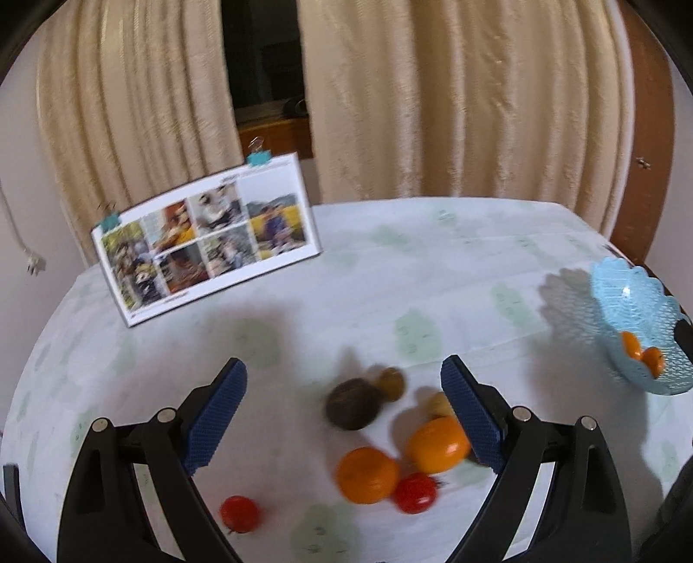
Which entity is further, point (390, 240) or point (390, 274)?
point (390, 240)

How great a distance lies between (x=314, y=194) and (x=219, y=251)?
382 mm

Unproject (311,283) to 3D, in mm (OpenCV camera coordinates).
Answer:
(-38, -3, 315)

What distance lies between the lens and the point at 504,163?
0.56 m

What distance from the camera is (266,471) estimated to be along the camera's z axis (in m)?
0.15

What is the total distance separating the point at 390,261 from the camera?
13.16 inches

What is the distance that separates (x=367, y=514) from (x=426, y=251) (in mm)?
310

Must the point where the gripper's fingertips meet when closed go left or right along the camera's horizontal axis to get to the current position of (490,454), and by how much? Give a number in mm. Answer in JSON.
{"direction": "right", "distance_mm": 45}

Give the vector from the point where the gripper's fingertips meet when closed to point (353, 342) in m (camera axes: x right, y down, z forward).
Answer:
(0.010, 0.017, 0.112)

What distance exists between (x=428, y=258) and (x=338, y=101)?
0.45m

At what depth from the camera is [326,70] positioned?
1.480 ft

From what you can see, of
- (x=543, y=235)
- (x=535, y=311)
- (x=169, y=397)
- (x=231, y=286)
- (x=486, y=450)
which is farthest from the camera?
(x=543, y=235)

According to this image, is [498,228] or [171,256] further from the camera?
[498,228]

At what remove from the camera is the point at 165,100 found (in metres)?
0.36

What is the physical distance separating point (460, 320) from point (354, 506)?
0.20 m

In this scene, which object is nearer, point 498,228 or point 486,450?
point 486,450

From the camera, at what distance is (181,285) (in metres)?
0.29

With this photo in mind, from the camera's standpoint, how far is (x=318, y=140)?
1.696 feet

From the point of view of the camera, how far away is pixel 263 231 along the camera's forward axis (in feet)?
1.05

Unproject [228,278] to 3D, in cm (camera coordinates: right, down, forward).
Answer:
(-14.7, -0.9, 31.6)

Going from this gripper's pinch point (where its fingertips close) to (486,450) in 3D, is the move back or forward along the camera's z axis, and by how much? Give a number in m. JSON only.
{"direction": "back", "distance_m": 0.068}

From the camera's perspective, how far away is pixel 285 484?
0.14 metres

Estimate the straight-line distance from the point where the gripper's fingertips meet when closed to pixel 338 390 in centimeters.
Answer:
6.8

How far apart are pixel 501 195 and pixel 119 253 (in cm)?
83.6

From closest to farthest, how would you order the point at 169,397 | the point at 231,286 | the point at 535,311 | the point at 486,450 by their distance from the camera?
1. the point at 486,450
2. the point at 169,397
3. the point at 535,311
4. the point at 231,286

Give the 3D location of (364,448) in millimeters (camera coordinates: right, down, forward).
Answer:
(13, 101, 142)

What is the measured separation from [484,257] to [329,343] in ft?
0.79
